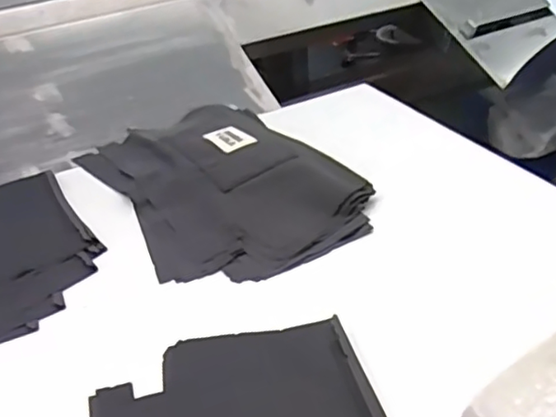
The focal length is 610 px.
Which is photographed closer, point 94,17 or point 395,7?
point 94,17

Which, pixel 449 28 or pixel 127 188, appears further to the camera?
pixel 449 28

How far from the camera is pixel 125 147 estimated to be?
638mm

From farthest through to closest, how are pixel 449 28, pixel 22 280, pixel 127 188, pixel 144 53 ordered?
pixel 449 28 > pixel 144 53 > pixel 127 188 > pixel 22 280

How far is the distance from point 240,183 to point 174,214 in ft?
0.215

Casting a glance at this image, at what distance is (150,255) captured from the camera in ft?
1.666

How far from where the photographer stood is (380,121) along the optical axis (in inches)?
28.49

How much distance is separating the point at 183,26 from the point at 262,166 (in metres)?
0.485

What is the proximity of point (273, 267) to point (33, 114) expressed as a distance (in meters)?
0.487

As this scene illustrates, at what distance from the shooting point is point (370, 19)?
1038mm

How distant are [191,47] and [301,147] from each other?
1.381ft

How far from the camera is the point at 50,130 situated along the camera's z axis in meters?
0.795

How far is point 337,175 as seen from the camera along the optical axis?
1.825 ft

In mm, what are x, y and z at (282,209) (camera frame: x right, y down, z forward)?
(2, 2, 523)

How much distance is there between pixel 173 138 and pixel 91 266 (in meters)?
0.180

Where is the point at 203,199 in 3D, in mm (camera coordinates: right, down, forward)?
(-67, -8, 535)

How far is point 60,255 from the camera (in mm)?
497

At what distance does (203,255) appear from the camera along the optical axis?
488 millimetres

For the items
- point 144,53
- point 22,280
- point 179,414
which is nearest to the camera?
point 179,414

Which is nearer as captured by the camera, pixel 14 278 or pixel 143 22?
pixel 14 278

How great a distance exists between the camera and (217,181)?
55.0 centimetres

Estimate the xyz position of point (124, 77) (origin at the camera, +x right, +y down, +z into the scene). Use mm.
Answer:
(-219, -185, 868)

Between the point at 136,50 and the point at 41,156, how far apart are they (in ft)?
0.766
